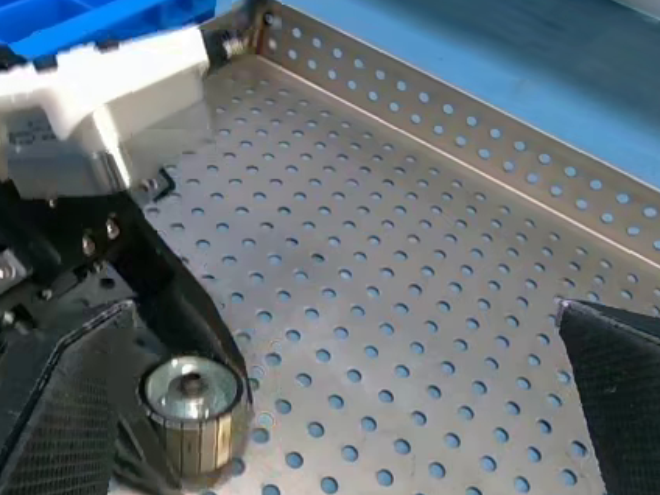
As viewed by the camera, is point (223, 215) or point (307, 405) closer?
point (307, 405)

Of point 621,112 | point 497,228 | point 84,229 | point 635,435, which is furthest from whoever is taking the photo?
point 621,112

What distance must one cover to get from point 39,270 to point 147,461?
0.069 metres

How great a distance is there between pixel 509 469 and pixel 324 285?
106 mm

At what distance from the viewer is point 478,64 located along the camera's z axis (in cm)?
45.1

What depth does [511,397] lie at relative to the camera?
10.28 inches

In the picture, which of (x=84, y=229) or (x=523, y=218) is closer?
(x=84, y=229)

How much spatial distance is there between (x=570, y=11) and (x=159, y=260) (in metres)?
0.486

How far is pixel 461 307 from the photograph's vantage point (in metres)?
0.290

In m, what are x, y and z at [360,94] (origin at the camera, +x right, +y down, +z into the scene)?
(0.018, -0.095, 0.382)

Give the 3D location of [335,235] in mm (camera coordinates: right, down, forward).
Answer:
(2, -6, 303)

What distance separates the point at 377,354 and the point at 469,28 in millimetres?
324

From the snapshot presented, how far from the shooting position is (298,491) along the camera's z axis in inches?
8.25

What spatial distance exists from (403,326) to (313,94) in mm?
178

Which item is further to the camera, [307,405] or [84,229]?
[307,405]

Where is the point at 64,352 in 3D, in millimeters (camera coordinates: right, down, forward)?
(-33, 13, 74)

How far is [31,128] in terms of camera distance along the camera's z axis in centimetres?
12.4

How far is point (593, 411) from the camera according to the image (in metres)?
0.094

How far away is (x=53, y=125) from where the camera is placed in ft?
0.394

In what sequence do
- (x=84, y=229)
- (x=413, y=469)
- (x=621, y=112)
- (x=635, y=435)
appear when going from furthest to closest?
(x=621, y=112)
(x=413, y=469)
(x=84, y=229)
(x=635, y=435)

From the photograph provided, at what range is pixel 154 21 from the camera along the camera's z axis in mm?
308

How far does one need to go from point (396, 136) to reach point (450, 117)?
0.034 m

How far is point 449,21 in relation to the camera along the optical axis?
48.7 centimetres
